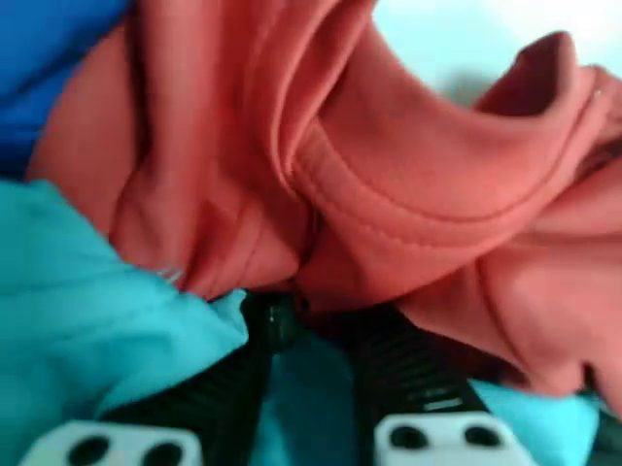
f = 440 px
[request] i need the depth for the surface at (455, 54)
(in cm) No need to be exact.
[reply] Its depth is about 11 centimeters.
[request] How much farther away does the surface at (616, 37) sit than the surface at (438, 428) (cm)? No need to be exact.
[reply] The surface at (616, 37) sits 2 centimeters further back.
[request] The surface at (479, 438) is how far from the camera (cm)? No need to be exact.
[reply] Roughly 8 centimeters from the viewpoint.
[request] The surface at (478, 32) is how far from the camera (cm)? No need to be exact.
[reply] Approximately 11 centimeters.
